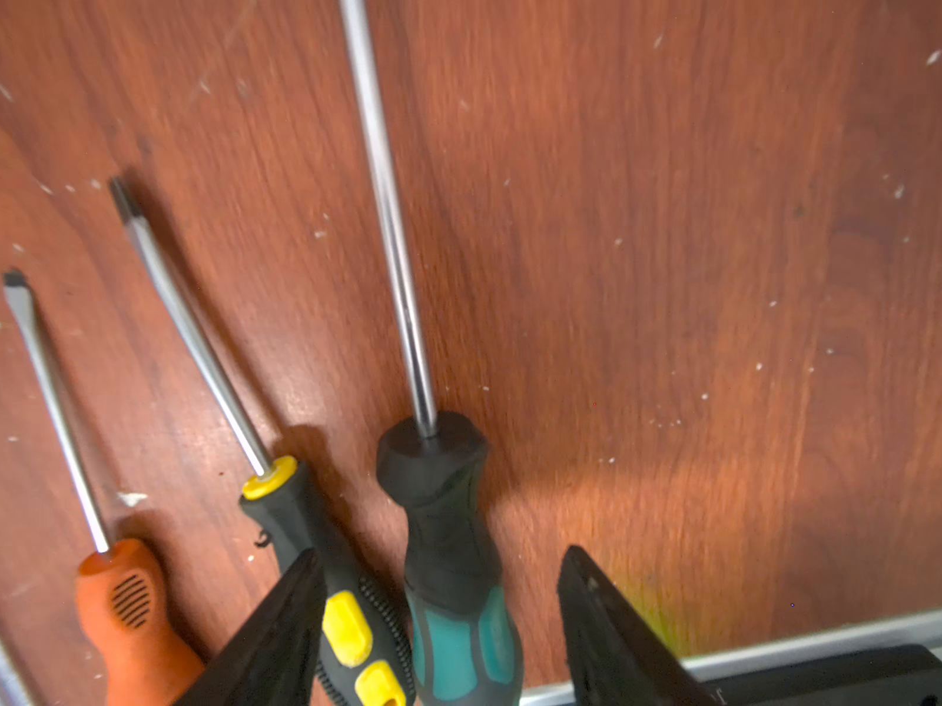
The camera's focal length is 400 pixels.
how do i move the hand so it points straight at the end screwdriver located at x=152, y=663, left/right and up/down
The in-plane displacement between the gripper axis and the end screwdriver located at x=152, y=663 amounts to 0.083m left and 0.040m down.
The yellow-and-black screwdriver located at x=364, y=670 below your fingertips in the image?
Yes.
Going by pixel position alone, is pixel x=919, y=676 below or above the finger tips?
In the picture, pixel x=919, y=676 is below the finger tips.
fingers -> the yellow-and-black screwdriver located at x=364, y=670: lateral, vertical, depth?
From the current fingertip position, the yellow-and-black screwdriver located at x=364, y=670 is reached by moving 0.021m left, 0.038m down and 0.001m back.
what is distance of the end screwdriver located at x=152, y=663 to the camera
The depth of the end screwdriver located at x=152, y=663 is 0.114m.
